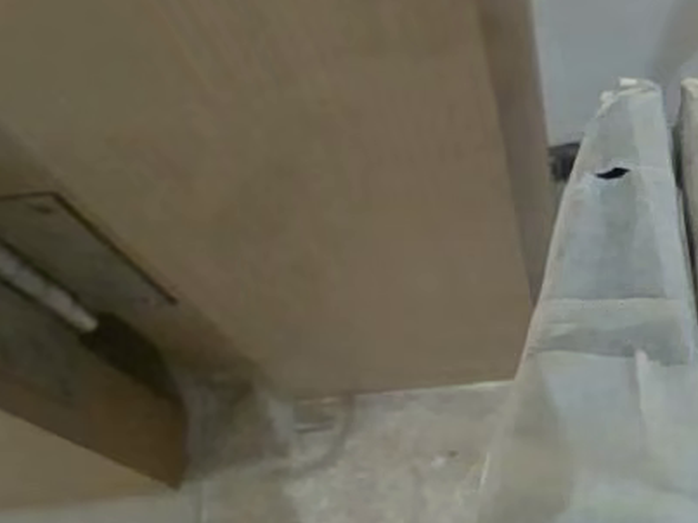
Input: For this image, determine the depth of pixel <148, 406>.
Output: 0.759 m
Input: Please estimate how far pixel <456, 321> lies from pixel <572, 30>.
Output: 0.188 m
Input: What depth would a depth sensor at the camera report for pixel <281, 191>?
Output: 0.493 m
Input: From the camera, how far is pixel <456, 321>?
Output: 0.663 m
Input: Would pixel <572, 30> be farther from the viewpoint than pixel <122, 149>?
Output: yes
Input: depth of pixel <314, 485>
Output: 0.797 m
